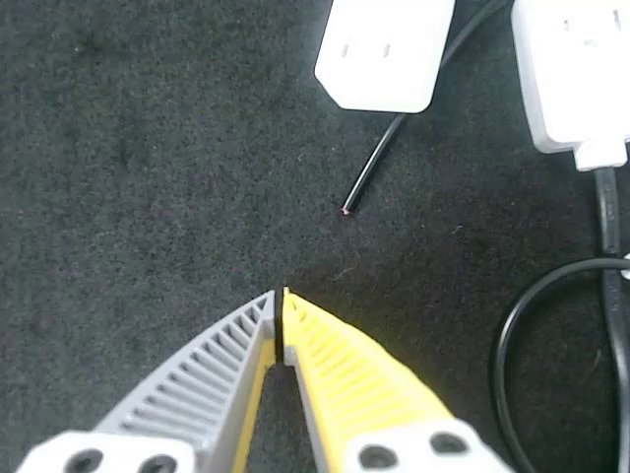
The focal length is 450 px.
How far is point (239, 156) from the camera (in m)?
0.139
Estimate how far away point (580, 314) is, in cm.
13.2
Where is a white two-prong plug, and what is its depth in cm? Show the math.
Pixel: (379, 58)
Edges: (320, 50), (441, 57)
Size in the image = √((441 − 320)² + (57 − 50)²) = 121 px
Actual size ≈ 3.3 cm
Depth = focal length × actual size ÷ size in the image = 450 × 3.3 ÷ 121 = 12.3 cm
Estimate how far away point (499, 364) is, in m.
0.131
